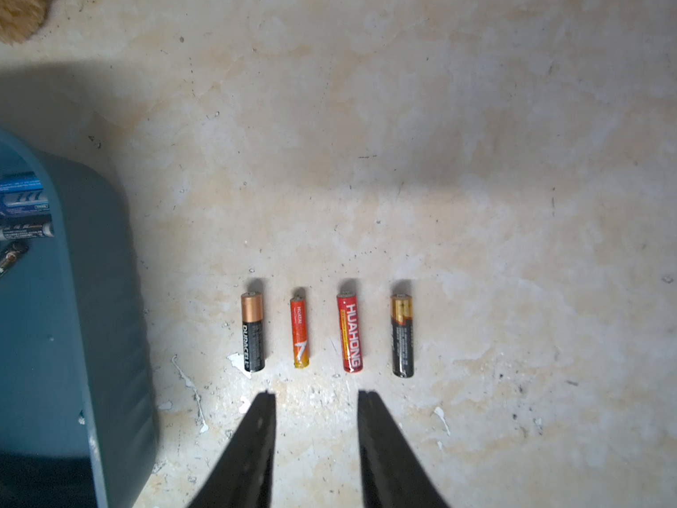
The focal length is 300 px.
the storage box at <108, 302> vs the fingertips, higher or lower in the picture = higher
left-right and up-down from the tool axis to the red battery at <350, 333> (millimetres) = right: 26; down: 48
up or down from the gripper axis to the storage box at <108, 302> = down
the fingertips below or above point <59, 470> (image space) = above
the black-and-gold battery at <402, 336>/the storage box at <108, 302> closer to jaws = black-and-gold battery
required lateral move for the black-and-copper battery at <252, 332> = left
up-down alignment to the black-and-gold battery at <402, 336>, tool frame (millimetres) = down: 48
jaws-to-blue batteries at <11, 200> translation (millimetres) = left: 198; up: 22; forward: 124
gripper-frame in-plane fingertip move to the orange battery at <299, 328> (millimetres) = left: 7; down: 49
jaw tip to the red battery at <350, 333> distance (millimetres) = 102
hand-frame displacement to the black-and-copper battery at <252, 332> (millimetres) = left: 38; down: 50; forward: 89
